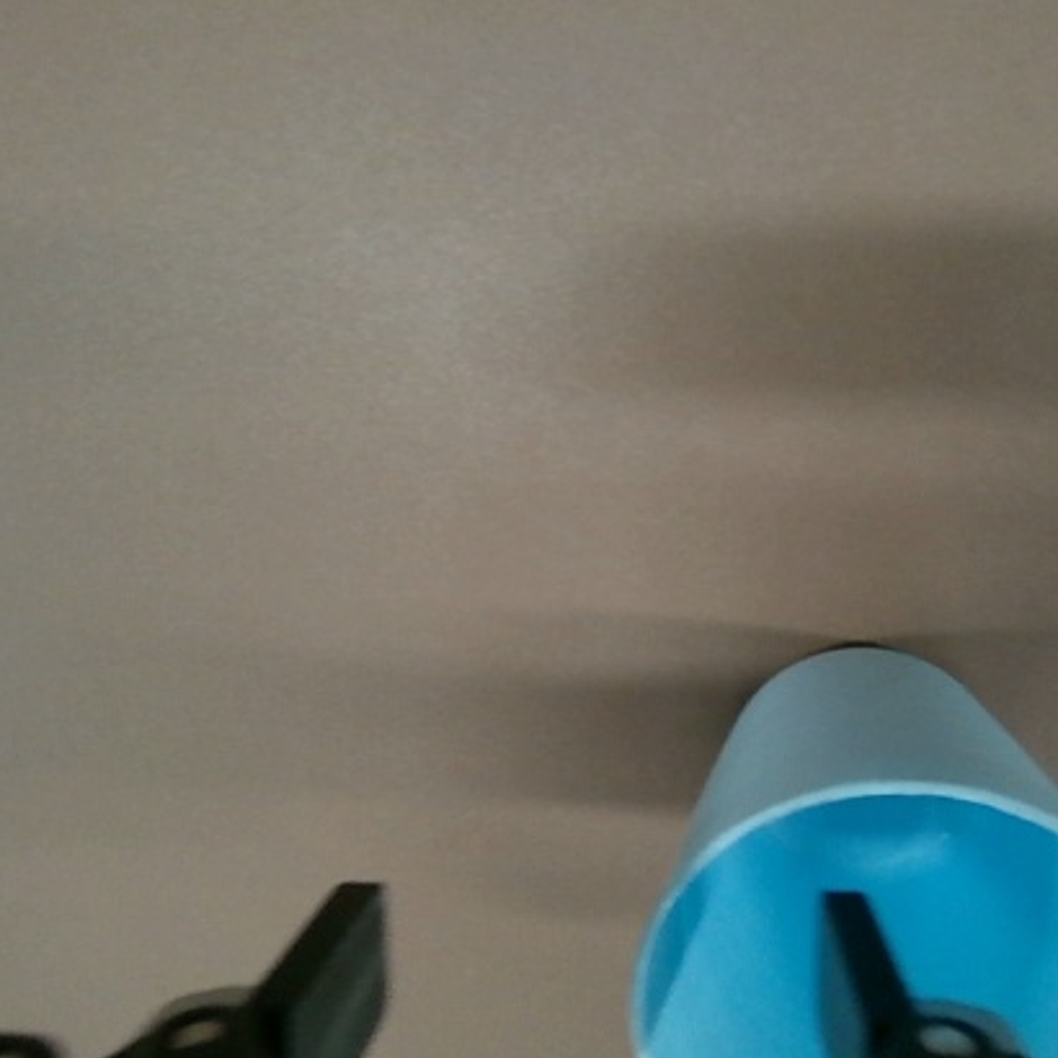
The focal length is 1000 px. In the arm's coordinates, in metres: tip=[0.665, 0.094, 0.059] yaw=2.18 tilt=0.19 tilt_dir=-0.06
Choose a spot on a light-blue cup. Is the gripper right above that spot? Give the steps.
Light-blue cup: pixel (865, 775)
Spot straight below the gripper: (651, 788)
Gap right in the picture ≈ 0.041 m
Gap up in the picture ≈ 0.042 m
Picture right, in the arm's axes = (cos(yaw), sin(yaw)) = (cos(2.18), sin(2.18)) = (-0.572, 0.820)
Picture up, in the arm's axes = (-sin(yaw), cos(yaw)) = (-0.820, -0.572)
Move = gap right × picture right + gap up × picture up = 0.041 × (-0.572, 0.820) + 0.042 × (-0.820, -0.572) = (-0.058, 0.010) m
New position = tip + move = (0.665, 0.094) + (-0.058, 0.010) = (0.607, 0.104) m
Length of the move = √((-0.058)² + 0.010²) = 0.059 m
Lined up (within 0.02 m)? 0.059 ≥ 0.02, so no
